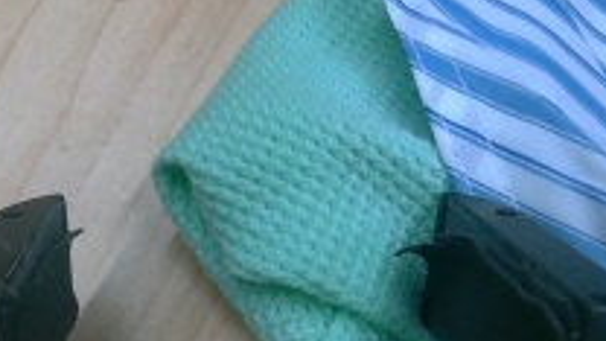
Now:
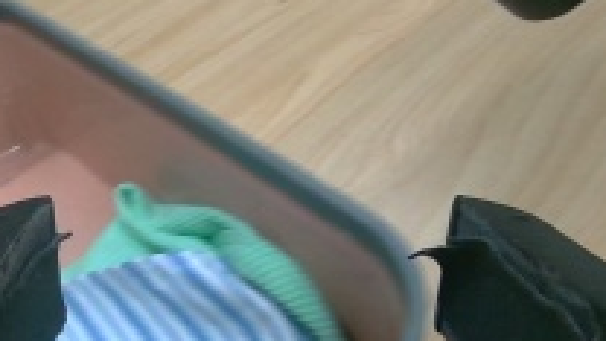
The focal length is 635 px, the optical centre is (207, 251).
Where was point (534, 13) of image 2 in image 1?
moved
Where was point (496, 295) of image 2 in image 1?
on the gripper
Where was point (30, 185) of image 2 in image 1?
out of view
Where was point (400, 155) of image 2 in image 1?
out of view
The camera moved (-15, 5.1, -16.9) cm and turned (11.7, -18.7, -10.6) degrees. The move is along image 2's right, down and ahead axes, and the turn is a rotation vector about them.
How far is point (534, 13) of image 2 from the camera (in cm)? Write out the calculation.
Same point in image 1: it moved, so can't triangulate
Depth by eye ≈ 17.0 cm
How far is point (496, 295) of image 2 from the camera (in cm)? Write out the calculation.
Same point in image 1: it moves with the camera, so can't triangulate
Depth by eye ≈ 9.2 cm
